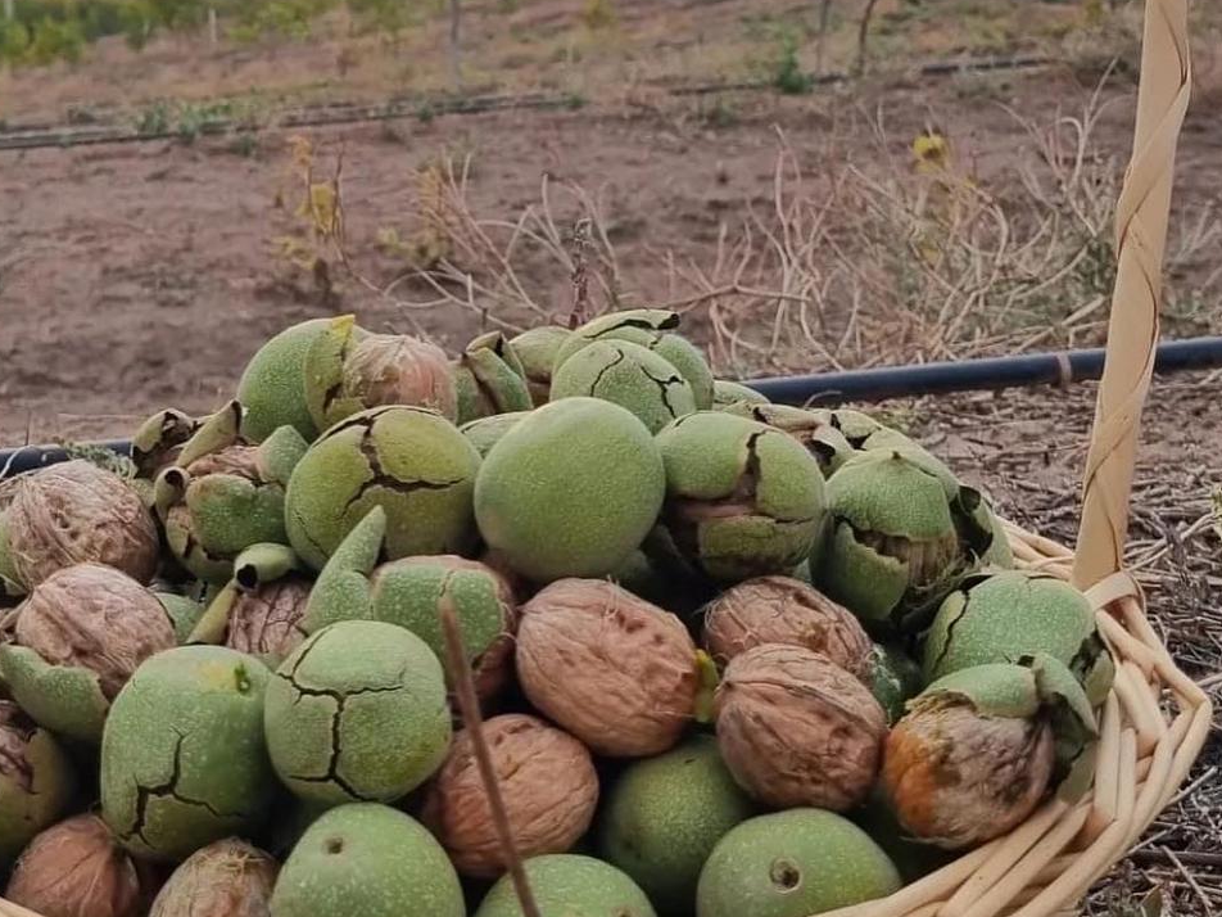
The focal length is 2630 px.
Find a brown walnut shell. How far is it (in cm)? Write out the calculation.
Pixel: (606, 667)
Endpoints: (526, 604), (684, 728)
Size in the image = √((684 - 526)² + (728 - 604)²) = 201 px
Actual size ≈ 4.8 cm
Distance from the camera = focal length × actual size / size in the image = 2630 × 4.8 / 201 = 62.8 cm
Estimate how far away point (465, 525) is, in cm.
66.7
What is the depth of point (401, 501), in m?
0.658
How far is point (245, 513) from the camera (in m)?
0.685
